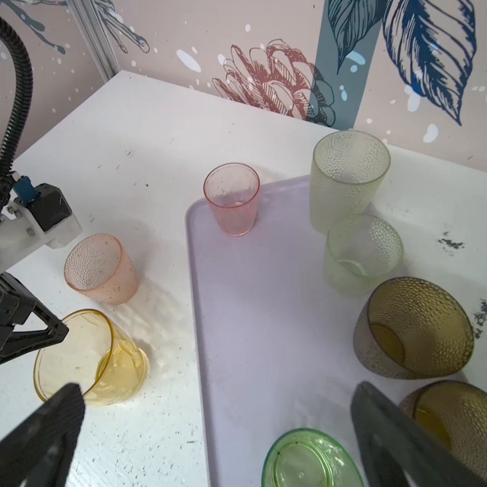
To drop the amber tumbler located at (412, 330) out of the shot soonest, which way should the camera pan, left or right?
left

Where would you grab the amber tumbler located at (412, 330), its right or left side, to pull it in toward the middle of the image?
left

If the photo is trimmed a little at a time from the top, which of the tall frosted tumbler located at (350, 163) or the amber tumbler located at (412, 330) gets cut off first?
the tall frosted tumbler

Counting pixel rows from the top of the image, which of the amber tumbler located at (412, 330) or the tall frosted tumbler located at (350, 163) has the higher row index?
the amber tumbler

